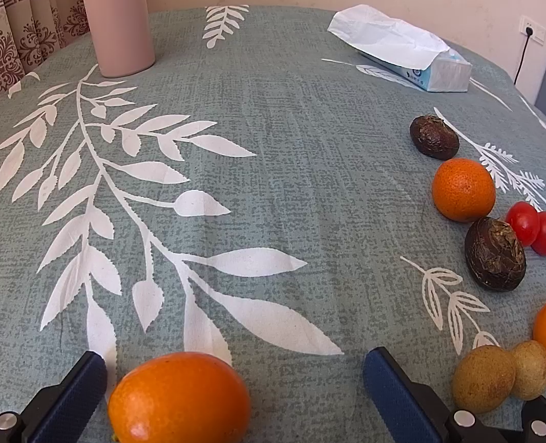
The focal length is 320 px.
Relative to the oval orange fruit at pixel (179, 412), pixel (244, 303) is further back by 6cm.
From the viewpoint of this photo, pixel (250, 339) is 11cm away.
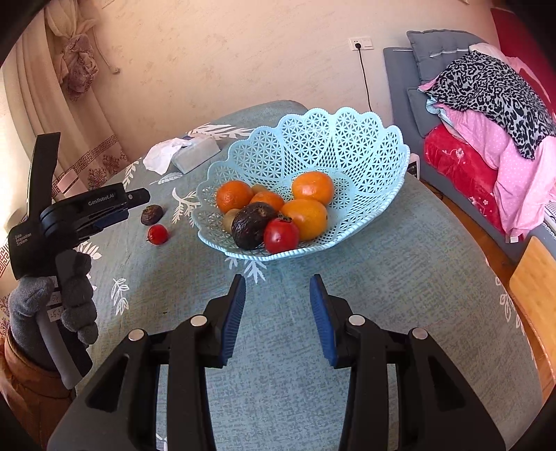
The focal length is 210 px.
Relative to the basket at pixel (348, 139), pixel (131, 115) is further back by 63cm.
From the viewpoint of this photo, pixel (408, 107) is 101cm away.
